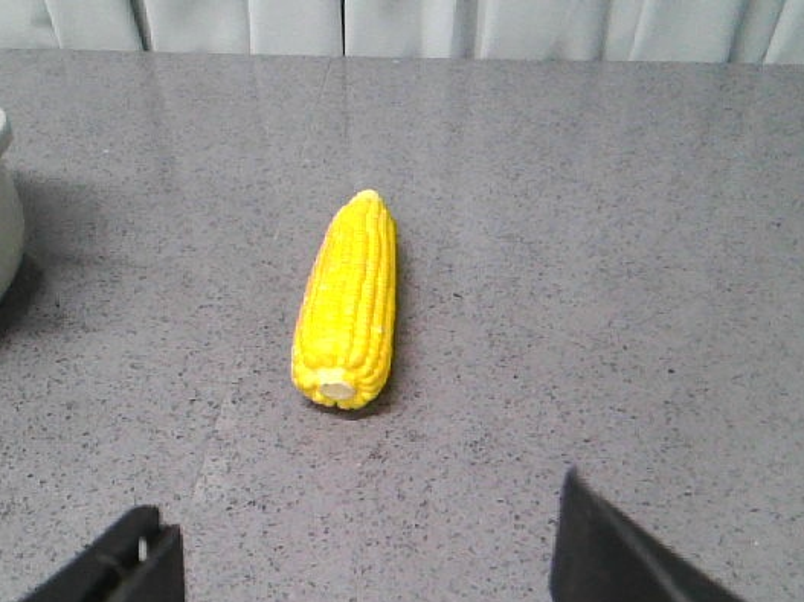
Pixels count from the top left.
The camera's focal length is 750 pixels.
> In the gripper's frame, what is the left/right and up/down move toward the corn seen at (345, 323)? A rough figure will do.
To line the gripper up with the corn seen at (345, 323) in its own frame, it should move 1 cm to the left and 5 cm down.
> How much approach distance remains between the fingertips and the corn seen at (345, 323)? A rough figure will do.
Measured along the approach axis, the fingertips are short of the corn seen at (345, 323) by 26 cm.
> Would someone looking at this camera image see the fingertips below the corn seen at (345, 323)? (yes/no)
Yes.
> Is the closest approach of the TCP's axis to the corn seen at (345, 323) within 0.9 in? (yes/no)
No
